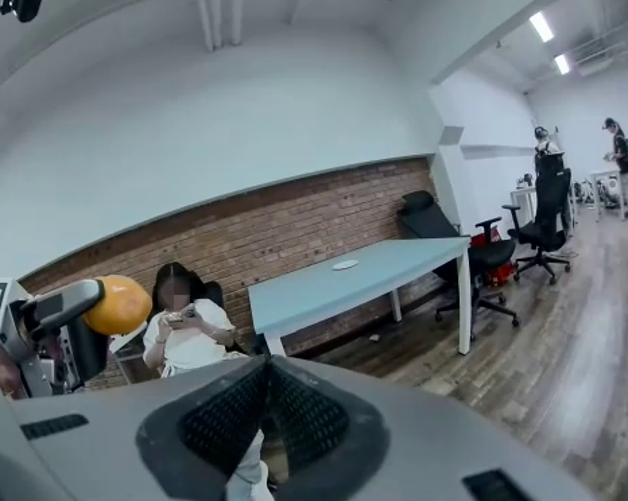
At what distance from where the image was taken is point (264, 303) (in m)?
0.928

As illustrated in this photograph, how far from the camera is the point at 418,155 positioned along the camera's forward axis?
1869 mm

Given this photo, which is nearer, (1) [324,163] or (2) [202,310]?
(2) [202,310]

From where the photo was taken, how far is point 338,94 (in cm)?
155.1

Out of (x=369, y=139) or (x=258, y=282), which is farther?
(x=369, y=139)

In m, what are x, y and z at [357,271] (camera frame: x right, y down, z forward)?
(0.228, 0.107, 1.066)

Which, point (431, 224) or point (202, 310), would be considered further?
point (431, 224)

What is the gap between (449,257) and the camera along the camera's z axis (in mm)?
993

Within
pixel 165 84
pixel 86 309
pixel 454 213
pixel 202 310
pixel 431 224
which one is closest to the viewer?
pixel 86 309

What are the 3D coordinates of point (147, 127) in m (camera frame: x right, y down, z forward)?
(-1.137, -0.911, 1.024)

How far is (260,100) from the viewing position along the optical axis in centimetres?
131.8

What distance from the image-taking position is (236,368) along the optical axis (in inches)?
3.38

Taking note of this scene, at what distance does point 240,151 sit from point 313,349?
5.313 feet

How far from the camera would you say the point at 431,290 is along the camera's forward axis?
6.708 feet

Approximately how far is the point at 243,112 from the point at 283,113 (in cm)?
30.5

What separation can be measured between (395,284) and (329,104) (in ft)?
4.963

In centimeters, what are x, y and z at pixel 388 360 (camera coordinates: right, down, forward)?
(55.6, 77.0, 135.0)

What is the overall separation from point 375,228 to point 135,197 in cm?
188.4

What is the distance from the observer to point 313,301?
32.03 inches

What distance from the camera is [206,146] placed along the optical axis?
1.187m

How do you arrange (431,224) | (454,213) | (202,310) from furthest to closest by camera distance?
(454,213) > (431,224) > (202,310)

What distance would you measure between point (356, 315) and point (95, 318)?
1789 millimetres

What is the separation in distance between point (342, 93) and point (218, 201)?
4.647 ft
